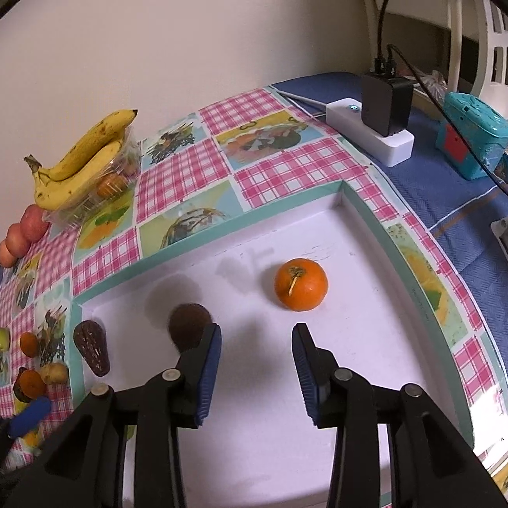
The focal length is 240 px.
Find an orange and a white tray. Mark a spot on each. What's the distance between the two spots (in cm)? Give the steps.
Orange: pixel (300, 283), depth ≈ 15.0 cm
White tray: pixel (185, 251), depth ≈ 20.2 cm
Offset across the image ≈ 9.2 cm
Depth offset = 20.2 - 15.0 = 5.2 cm
Total distance = sqrt(offset across the image^2 + depth offset^2) = sqrt(9.2^2 + 5.2^2) = 10.6 cm
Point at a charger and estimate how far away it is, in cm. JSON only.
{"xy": [372, 117], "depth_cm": 19.6}
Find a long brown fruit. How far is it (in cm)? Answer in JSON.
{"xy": [91, 348], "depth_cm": 17.7}
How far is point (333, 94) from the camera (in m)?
0.31
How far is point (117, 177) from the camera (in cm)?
28.9
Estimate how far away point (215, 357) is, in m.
0.10
